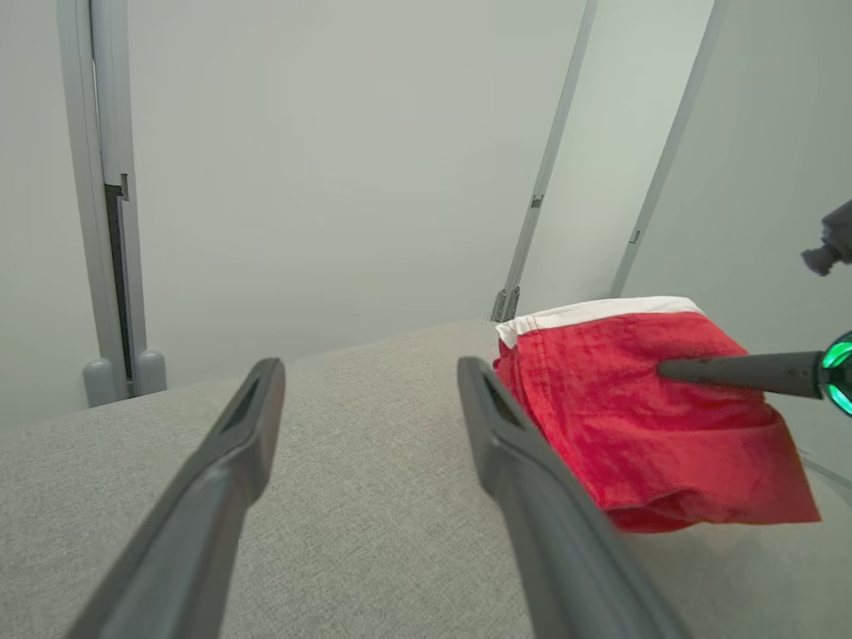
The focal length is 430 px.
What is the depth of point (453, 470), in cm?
32.7
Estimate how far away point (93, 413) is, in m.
0.351
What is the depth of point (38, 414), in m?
0.601
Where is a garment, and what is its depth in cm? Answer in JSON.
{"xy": [657, 435], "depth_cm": 26.1}
